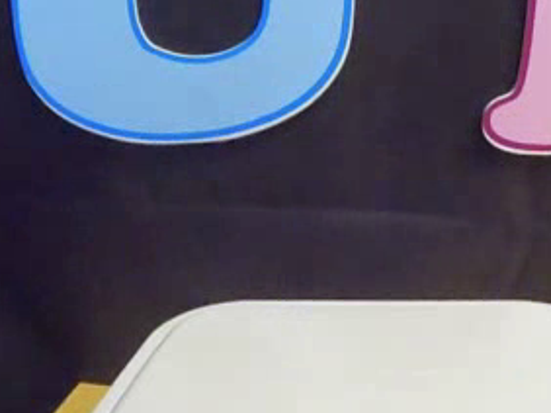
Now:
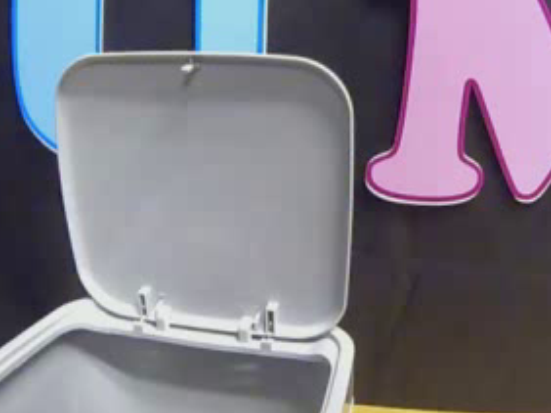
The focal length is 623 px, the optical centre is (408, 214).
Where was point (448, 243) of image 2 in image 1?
out of view
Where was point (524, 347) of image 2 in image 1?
out of view
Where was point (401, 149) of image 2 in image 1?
[525, 89]
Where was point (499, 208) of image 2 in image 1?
out of view
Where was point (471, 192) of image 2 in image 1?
out of view
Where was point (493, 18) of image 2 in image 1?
out of view
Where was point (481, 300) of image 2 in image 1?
out of view
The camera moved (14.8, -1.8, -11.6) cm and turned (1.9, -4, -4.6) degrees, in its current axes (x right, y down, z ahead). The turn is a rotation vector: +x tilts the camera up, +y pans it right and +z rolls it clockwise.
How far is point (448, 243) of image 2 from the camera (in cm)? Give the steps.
In image 1: out of view, so can't triangulate
Depth by eye ≈ 66.8 cm
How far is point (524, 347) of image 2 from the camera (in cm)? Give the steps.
In image 1: out of view, so can't triangulate
Depth by eye ≈ 71.9 cm
